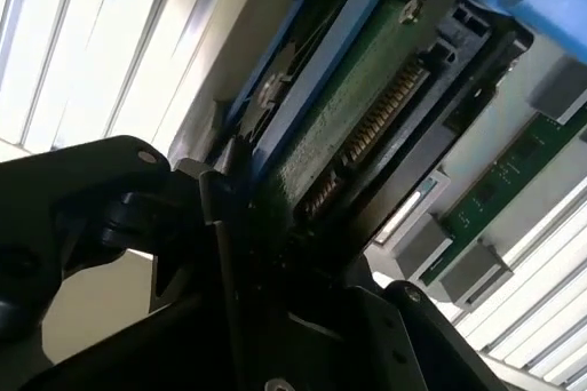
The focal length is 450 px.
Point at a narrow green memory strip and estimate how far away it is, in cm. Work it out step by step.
Position in the image: (545, 136)
Edges: (498, 158), (526, 185)
Size in pixels = √((526 − 498)² + (185 − 158)²) = 39 px
Physical size ≈ 2.1 cm
Depth = focal length × physical size ÷ size in pixels = 450 × 2.1 ÷ 39 = 24.2 cm
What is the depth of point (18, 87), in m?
0.231
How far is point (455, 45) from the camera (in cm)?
8.7
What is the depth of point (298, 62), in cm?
15.5
